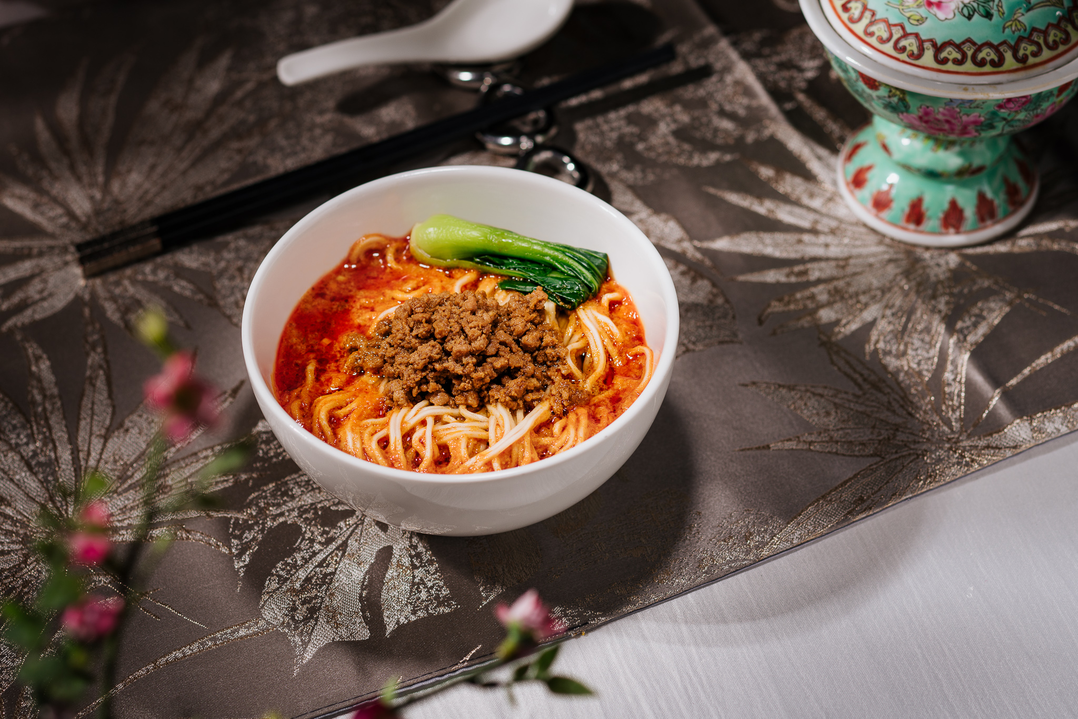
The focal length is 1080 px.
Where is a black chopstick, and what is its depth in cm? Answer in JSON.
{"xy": [338, 168], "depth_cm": 44.0}
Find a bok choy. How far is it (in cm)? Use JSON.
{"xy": [510, 258], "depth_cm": 37.0}
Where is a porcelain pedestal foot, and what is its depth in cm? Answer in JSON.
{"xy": [935, 186], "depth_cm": 42.1}
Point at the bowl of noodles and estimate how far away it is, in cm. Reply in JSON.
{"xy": [461, 347], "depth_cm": 32.7}
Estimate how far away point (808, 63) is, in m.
0.492
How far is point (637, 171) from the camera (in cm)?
45.4
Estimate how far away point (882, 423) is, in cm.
37.4
